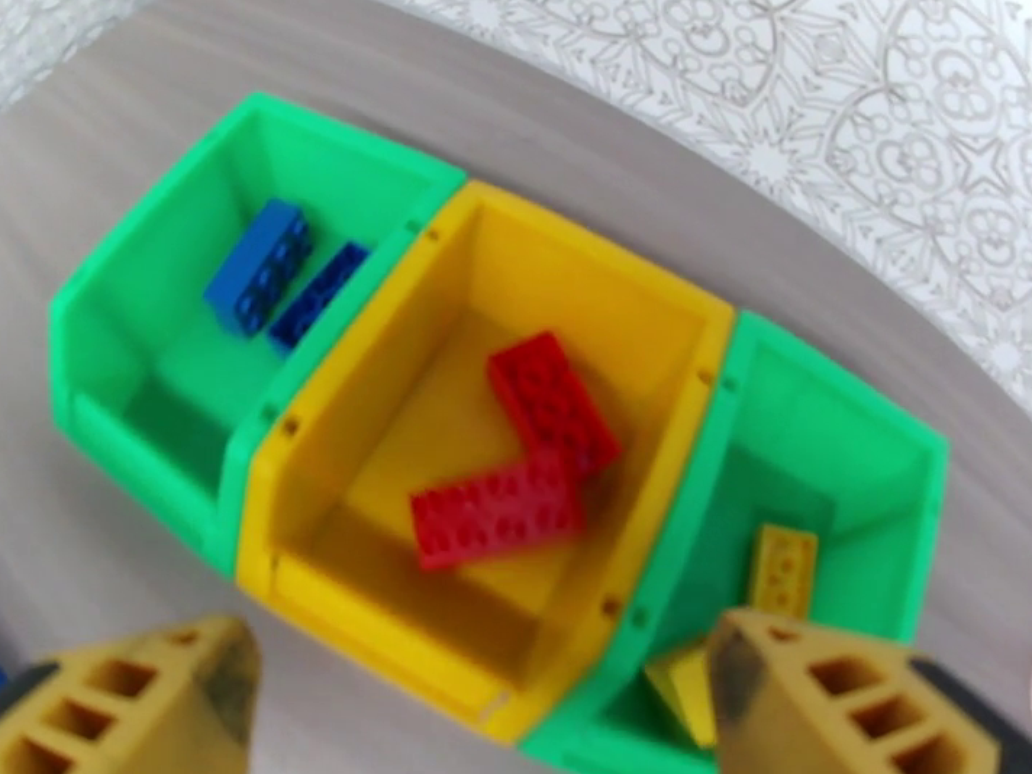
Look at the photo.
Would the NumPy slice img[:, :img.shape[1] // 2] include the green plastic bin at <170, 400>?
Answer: yes
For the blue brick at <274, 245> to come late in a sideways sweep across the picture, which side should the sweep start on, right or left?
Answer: right
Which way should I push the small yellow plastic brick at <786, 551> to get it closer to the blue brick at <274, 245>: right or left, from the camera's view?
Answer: left
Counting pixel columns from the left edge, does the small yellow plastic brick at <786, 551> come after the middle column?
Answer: yes
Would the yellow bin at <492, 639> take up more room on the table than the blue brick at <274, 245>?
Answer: yes
